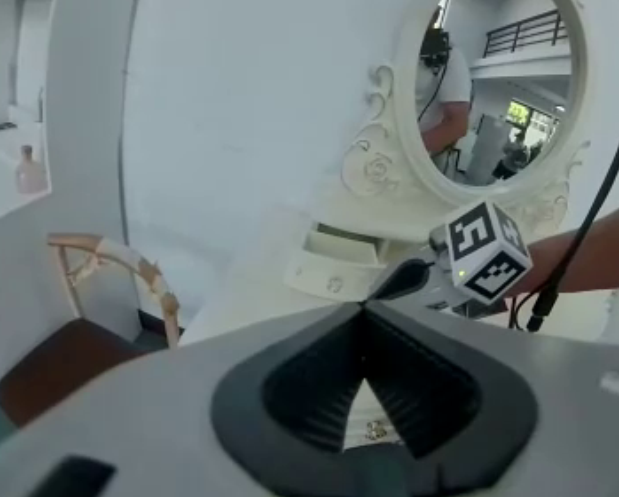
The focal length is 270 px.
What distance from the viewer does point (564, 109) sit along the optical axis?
1.446 ft

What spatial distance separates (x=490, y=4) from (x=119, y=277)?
4.502ft

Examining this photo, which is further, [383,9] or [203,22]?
[203,22]

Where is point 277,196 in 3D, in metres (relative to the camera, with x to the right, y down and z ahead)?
(-0.086, -0.136, 0.702)

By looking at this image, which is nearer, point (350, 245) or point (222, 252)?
point (350, 245)

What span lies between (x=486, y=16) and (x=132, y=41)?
91.4cm

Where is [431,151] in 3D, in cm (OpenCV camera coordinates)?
(27.8, -21.3, 53.8)

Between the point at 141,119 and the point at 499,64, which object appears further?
the point at 141,119

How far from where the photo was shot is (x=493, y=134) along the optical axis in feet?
1.67

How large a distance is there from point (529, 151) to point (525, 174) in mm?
63

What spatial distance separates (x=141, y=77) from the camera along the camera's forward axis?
583mm

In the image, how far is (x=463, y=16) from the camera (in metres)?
0.37

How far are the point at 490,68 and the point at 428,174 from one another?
11.89 inches

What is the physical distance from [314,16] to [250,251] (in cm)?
52.9

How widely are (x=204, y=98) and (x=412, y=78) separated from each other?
1.665 ft

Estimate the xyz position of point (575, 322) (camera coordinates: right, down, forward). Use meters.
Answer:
(0.640, 0.231, 0.489)

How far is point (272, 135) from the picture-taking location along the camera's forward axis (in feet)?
2.02

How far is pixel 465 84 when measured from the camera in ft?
1.50

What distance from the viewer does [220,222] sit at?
30.77 inches

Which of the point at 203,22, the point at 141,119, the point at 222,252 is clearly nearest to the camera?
the point at 203,22

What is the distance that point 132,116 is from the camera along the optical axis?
2.120ft

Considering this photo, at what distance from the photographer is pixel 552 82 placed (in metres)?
0.41

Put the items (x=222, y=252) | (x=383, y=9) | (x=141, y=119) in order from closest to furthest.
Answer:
(x=383, y=9), (x=141, y=119), (x=222, y=252)
